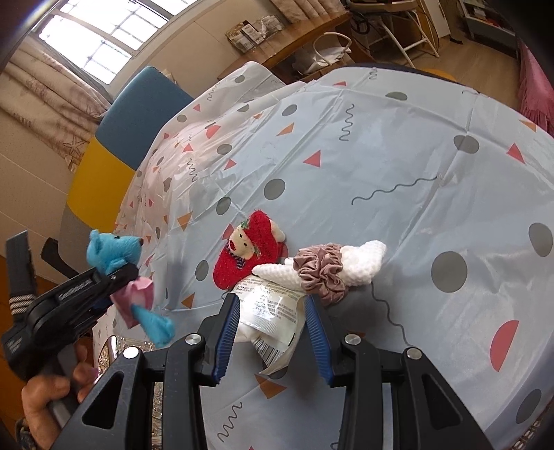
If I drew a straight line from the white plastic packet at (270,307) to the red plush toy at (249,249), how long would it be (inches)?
2.5 inches

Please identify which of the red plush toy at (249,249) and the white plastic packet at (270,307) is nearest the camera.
the white plastic packet

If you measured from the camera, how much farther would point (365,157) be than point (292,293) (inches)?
1.5 inches

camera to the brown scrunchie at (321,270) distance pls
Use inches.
5.3 inches

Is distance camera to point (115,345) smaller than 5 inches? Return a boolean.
false

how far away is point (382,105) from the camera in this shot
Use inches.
8.0 inches

